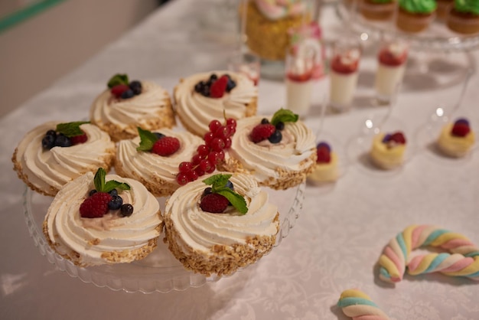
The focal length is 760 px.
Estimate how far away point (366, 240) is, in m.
0.640
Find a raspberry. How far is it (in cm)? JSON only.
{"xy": [95, 205], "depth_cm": 52.2}
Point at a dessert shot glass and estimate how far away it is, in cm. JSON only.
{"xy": [343, 73], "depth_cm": 78.6}
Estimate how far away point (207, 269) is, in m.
0.519
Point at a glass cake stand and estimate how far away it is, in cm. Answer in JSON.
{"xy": [156, 261], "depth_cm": 55.1}
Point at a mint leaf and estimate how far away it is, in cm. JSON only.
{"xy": [108, 184], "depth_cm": 53.7}
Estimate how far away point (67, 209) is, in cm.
53.3
